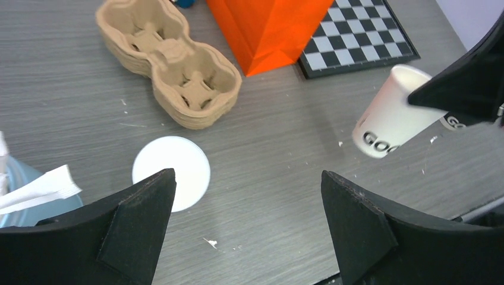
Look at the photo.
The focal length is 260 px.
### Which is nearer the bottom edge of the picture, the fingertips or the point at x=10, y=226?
the point at x=10, y=226

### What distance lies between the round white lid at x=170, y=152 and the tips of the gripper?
approx. 18.8 centimeters

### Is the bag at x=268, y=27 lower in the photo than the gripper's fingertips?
no

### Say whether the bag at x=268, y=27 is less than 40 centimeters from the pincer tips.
yes

